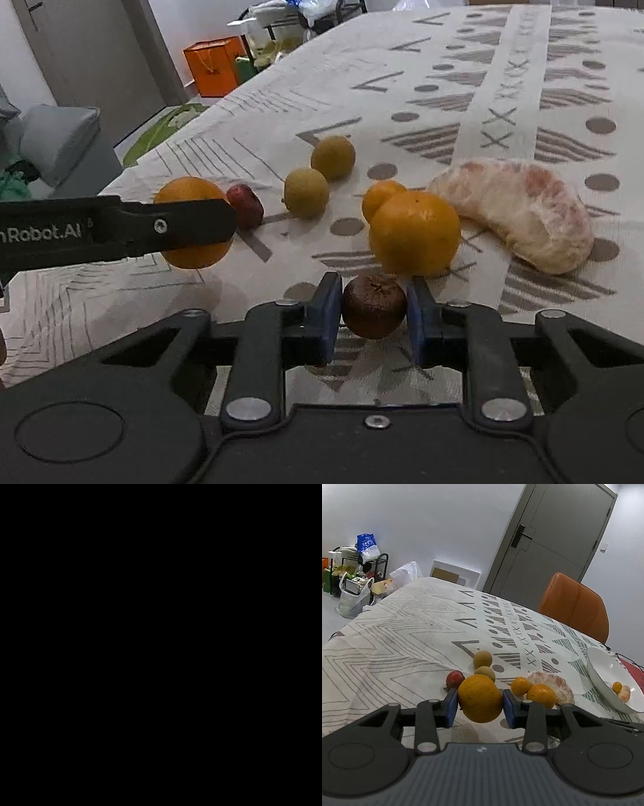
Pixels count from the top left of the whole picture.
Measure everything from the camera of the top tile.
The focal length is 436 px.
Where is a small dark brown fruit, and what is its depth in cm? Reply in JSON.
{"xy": [374, 306], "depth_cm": 12.0}
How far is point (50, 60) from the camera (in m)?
1.849
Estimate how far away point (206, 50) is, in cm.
230.3
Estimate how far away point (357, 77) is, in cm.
37.8
